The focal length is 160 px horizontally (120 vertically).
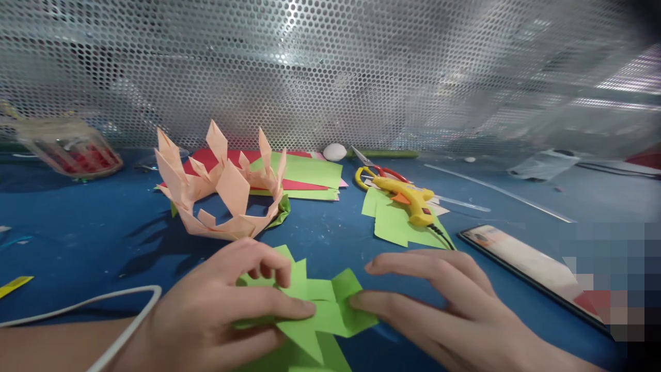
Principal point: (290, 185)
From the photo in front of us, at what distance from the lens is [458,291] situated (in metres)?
0.090

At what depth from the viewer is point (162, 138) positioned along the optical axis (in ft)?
0.544

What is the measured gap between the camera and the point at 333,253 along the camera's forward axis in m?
0.197

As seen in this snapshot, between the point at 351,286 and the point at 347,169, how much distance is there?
31.8 centimetres

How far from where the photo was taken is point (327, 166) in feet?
1.351

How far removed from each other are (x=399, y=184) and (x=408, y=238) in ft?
0.429

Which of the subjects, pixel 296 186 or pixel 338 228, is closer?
pixel 338 228

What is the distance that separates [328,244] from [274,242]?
2.70 inches

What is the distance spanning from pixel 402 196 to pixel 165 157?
35.7 cm

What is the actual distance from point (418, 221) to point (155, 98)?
57.2cm

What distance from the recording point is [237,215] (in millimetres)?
157

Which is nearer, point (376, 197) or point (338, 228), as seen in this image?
point (338, 228)

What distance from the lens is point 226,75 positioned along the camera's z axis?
32.3 cm

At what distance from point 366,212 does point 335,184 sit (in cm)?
9.2

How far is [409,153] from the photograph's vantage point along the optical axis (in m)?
0.511

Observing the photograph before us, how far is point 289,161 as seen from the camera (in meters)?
0.421

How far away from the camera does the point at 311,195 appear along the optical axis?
29.0 cm

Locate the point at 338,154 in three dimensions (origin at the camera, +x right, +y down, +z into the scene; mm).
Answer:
(123, -107, 425)

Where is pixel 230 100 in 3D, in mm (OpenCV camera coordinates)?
(-130, -244, 354)

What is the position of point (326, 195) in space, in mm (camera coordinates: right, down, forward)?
(63, 24, 294)
